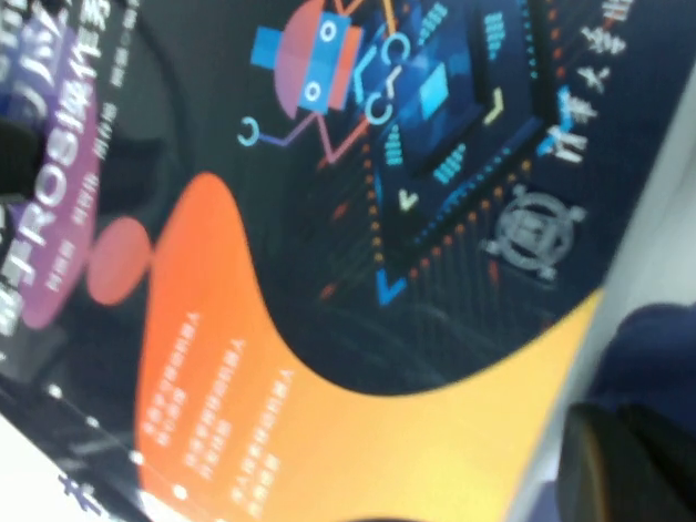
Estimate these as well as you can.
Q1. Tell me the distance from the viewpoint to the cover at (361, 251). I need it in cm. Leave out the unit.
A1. 14.2

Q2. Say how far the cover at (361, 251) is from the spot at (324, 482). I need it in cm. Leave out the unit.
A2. 5.2

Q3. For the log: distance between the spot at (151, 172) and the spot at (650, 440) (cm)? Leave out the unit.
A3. 13.0

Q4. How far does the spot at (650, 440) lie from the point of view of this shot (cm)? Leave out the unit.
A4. 10.0

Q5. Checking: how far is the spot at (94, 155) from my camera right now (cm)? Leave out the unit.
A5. 18.3

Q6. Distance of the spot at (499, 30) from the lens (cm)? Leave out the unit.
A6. 12.5

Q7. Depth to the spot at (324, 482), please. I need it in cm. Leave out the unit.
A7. 14.8

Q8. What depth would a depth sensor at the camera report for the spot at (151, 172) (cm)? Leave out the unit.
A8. 17.4

